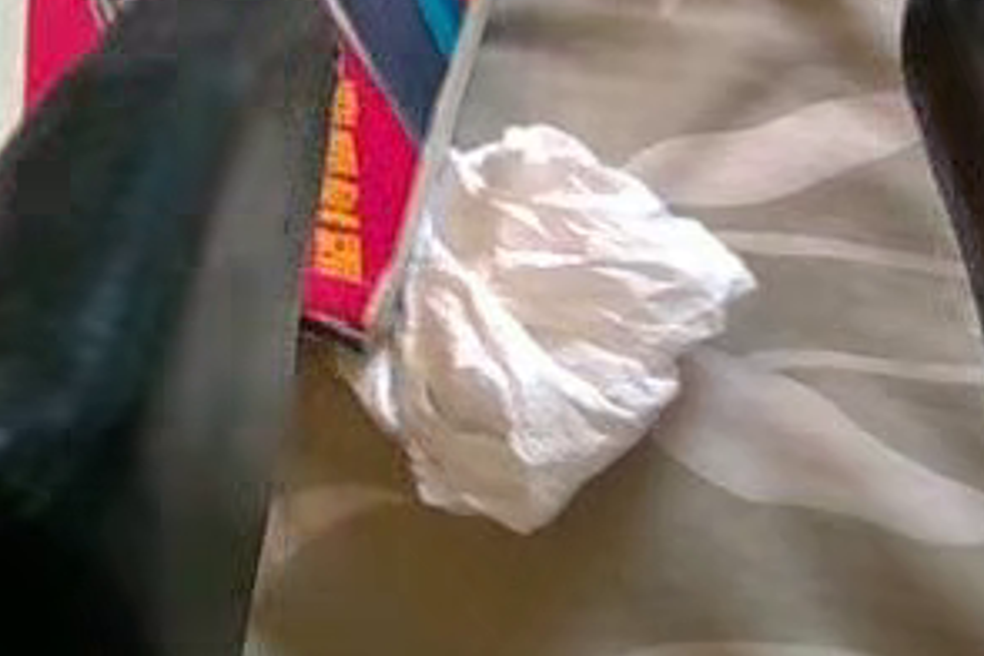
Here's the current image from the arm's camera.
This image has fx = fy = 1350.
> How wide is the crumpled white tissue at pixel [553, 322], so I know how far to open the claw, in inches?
Approx. 1.6 inches.
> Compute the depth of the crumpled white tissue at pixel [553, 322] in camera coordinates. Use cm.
Approx. 18.6 centimetres.
